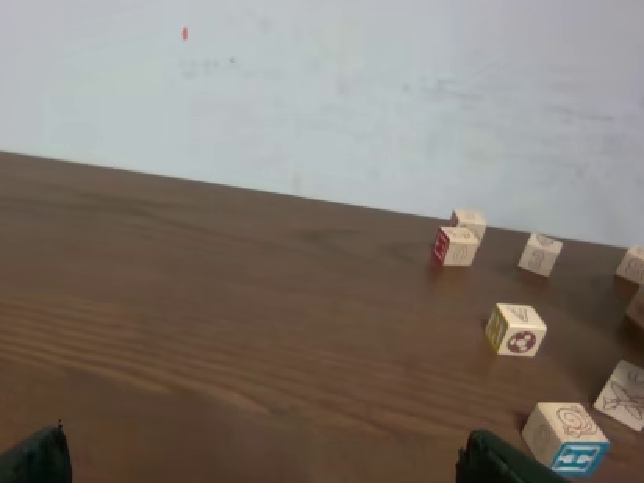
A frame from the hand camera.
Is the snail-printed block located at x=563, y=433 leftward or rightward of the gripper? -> right
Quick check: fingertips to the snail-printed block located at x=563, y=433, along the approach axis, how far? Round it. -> 0.15 metres
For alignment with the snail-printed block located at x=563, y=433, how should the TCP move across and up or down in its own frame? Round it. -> right 0.17 metres, then down 0.14 metres
